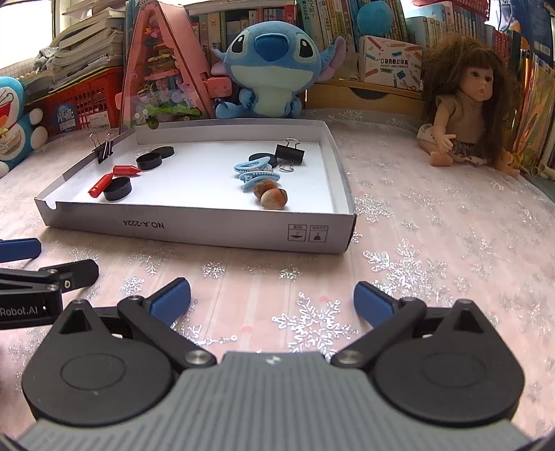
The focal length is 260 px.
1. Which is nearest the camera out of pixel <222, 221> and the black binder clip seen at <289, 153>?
Pixel <222, 221>.
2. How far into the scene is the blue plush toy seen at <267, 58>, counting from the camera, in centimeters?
30.8 centimeters.
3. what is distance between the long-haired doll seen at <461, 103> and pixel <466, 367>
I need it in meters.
0.448 meters.
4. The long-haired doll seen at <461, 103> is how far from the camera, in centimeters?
31.5 centimeters.
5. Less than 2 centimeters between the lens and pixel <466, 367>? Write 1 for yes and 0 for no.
0
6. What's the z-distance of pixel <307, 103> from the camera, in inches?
17.3 inches.
